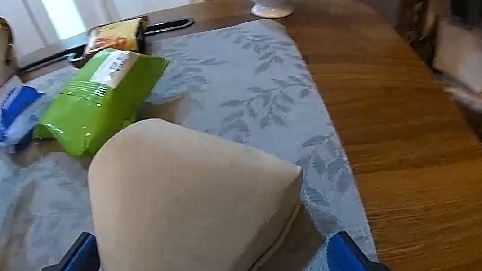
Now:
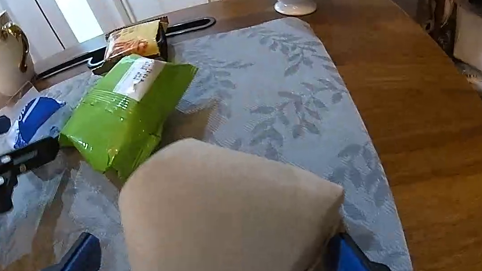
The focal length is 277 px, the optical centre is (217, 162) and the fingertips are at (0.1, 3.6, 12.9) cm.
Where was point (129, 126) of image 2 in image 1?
[104, 113]
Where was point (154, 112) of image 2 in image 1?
[129, 99]
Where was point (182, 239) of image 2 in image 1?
[147, 213]
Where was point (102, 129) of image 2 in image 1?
[78, 116]
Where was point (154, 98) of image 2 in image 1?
[129, 87]
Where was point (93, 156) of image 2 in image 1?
[69, 142]
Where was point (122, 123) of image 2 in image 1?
[98, 109]
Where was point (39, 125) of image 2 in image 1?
[19, 113]
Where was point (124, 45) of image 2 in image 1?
[104, 41]
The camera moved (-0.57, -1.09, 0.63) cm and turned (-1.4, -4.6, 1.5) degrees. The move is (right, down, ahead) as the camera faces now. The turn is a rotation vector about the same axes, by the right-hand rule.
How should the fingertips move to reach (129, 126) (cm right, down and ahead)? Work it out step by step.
Same point in image 1: (104, 113)
Lens distortion: too large to triangulate
Estimated depth: about 14.6 cm
Right of the camera: about -4.8 cm
Down from the camera: about -1.9 cm
Offset = (right, down, depth) - fingertips = (-4.8, -1.9, 14.6) - (0.1, 3.6, 12.9) = (-4.9, -5.5, 1.7) cm
If I closed now, would that point be between the fingertips? no
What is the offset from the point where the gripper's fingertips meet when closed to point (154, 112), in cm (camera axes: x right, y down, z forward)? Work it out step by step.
Same point in image 1: (129, 99)
Lens distortion: small
With the camera's turn undone = (129, 99) rotated by (1.4, 4.6, -1.5) degrees = (151, 95)
Parallax in y = 95 - 112 = -17 px
Pixels from centre = 95 - 162 = -67 px
Depth = (focal length * move down - pixels from centre * move ahead) / parallax = (277 * (-1.09) - (-67) * 0.63) / (-17) = (-301.93 - (-42.21)) / (-17) = -259.72 / (-17) = 15.3 cm
Right of the camera = (x - centre x) * depth / focal length = (154 - 217) * 15.3 / 277 = -3.5 cm
Down from the camera = (y - centre y) * depth / focal length = (112 - 162) * 15.3 / 277 = -2.8 cm
Offset = (right, down, depth) - fingertips = (-3.5, -2.8, 15.3) - (0.1, 3.6, 12.9) = (-3.6, -6.4, 2.4) cm
If I closed now, would that point be between the fingertips? no
